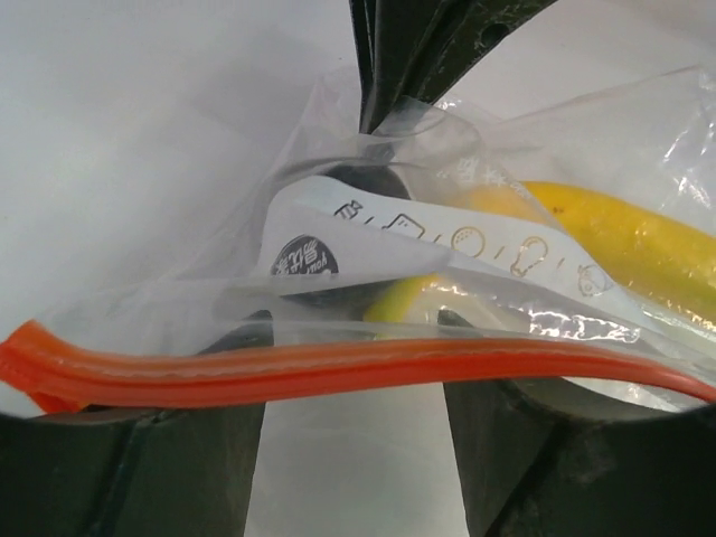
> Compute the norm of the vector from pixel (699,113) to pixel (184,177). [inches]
12.1
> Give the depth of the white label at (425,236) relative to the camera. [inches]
4.6
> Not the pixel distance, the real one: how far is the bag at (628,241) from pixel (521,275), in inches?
3.1
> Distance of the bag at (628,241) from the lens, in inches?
6.4
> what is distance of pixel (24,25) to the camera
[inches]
11.0
